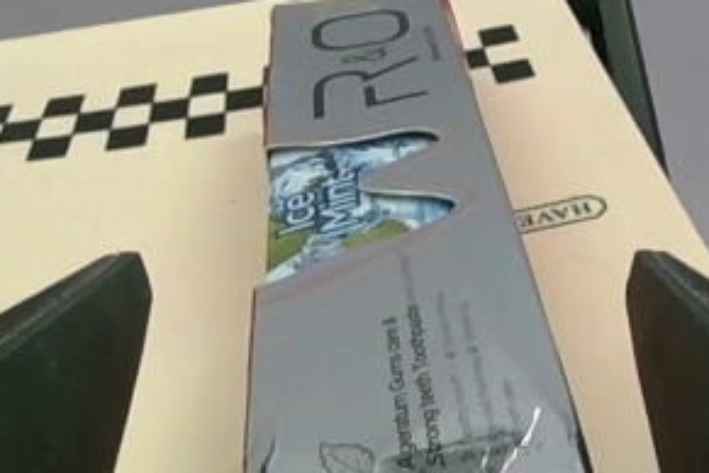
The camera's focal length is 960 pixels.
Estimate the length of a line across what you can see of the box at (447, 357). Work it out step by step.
Actual size ≈ 4.6 cm
Endpoints: (252, 370), (556, 351)
Size in pixels = √((556 − 252)² + (370 − 351)²) = 305 px
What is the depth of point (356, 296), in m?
0.155
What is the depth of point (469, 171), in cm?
18.3
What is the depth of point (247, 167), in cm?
27.8
